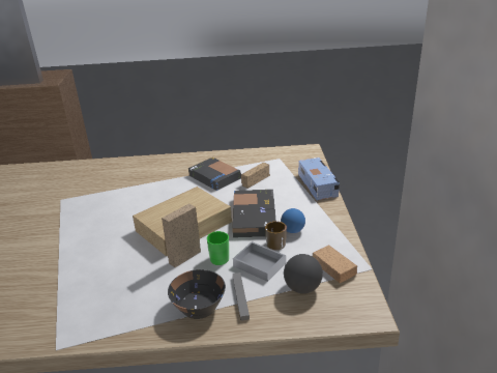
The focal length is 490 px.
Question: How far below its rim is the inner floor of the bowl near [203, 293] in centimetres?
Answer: 2.9 centimetres

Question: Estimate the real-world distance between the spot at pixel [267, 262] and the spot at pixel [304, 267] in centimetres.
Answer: 10.2 centimetres

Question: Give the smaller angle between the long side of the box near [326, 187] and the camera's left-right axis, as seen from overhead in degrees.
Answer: 76 degrees

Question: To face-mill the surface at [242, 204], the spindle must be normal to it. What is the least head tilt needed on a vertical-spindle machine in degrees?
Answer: 0 degrees

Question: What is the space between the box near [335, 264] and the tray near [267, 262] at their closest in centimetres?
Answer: 4.1 centimetres

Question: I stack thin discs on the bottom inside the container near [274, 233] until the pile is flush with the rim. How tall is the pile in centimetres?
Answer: 3.2 centimetres

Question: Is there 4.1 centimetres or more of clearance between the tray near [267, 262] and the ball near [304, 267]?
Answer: no

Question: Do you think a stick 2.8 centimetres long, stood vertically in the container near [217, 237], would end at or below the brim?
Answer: yes

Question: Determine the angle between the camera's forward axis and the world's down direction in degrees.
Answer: 60 degrees

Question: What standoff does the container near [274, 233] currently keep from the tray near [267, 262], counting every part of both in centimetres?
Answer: 1.6 centimetres

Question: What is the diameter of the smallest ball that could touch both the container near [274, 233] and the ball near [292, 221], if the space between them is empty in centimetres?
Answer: 0.9 centimetres

